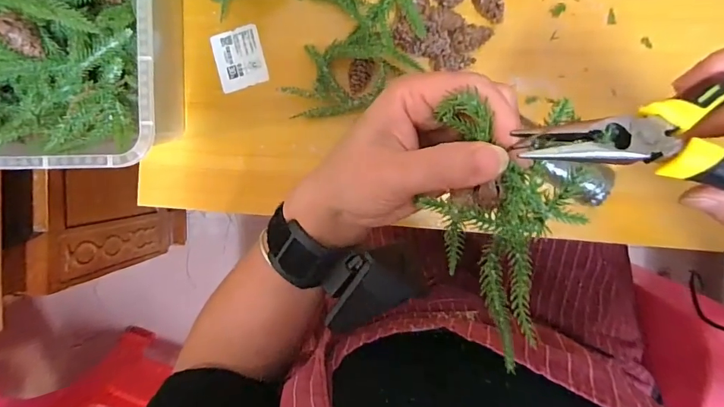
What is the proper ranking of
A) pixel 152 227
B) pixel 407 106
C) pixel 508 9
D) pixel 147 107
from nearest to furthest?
pixel 407 106 → pixel 147 107 → pixel 508 9 → pixel 152 227

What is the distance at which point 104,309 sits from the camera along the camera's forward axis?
102.0cm

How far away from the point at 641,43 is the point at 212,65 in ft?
1.296

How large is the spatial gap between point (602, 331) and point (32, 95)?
547 mm

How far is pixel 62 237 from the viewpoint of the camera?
589 mm

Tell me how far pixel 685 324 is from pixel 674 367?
47 millimetres

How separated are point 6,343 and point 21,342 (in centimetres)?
4.0

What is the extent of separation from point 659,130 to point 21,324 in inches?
53.93

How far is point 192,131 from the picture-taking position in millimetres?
412

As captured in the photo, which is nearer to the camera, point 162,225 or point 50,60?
point 50,60

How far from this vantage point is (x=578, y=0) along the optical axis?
37.5 centimetres

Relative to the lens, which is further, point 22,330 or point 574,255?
point 22,330

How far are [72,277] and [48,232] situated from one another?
0.092m

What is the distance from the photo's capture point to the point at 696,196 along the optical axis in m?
0.199

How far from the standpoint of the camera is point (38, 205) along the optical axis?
1.811ft

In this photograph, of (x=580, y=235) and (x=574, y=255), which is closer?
(x=580, y=235)

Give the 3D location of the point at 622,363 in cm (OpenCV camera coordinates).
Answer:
(25.4, 15.6, 44.5)

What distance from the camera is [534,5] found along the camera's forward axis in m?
0.378

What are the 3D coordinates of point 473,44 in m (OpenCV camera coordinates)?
(0.096, -0.139, 0.366)

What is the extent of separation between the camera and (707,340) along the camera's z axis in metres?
0.400

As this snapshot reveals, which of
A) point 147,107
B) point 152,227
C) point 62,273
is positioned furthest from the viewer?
point 152,227

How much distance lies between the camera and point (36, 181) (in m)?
0.541

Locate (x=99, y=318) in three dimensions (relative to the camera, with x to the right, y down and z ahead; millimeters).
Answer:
(-649, 281, 1013)
